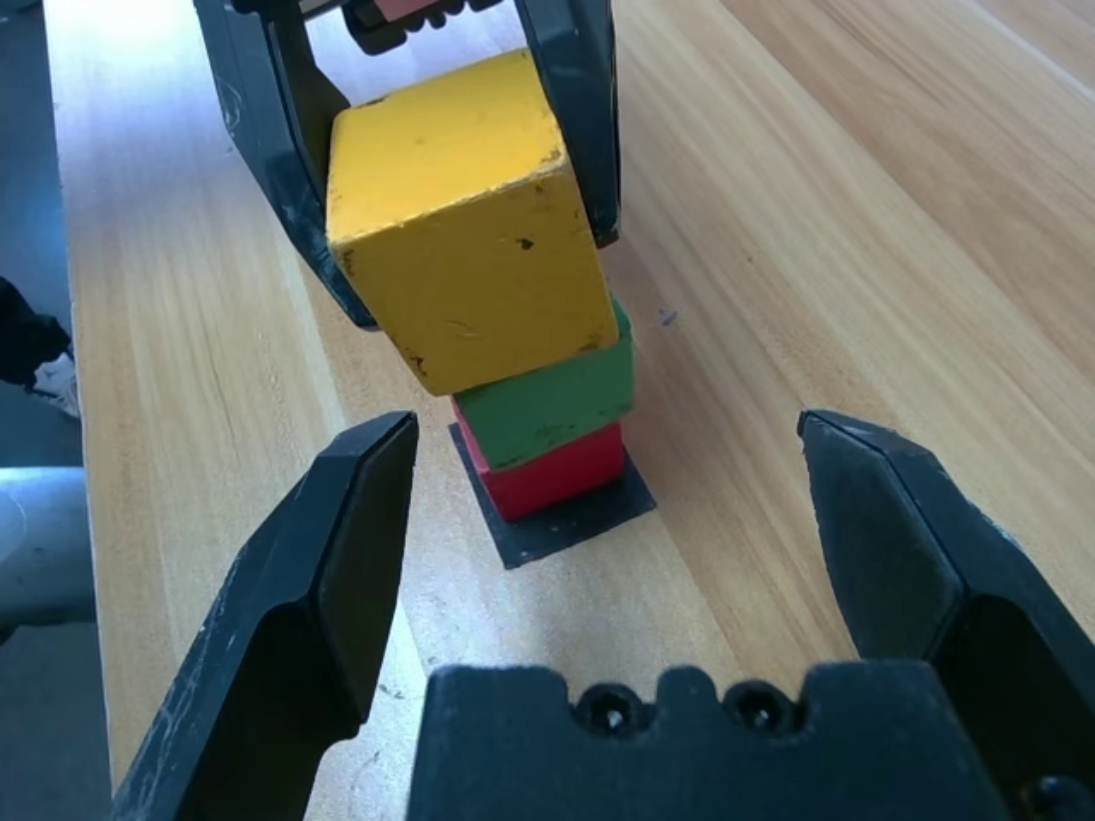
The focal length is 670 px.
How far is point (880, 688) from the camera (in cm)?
6.1
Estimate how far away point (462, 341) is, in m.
0.125
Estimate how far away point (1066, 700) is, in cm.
6.8
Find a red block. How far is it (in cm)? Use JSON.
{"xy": [587, 462], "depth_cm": 19.9}
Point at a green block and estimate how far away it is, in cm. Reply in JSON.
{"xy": [526, 414], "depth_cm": 15.9}
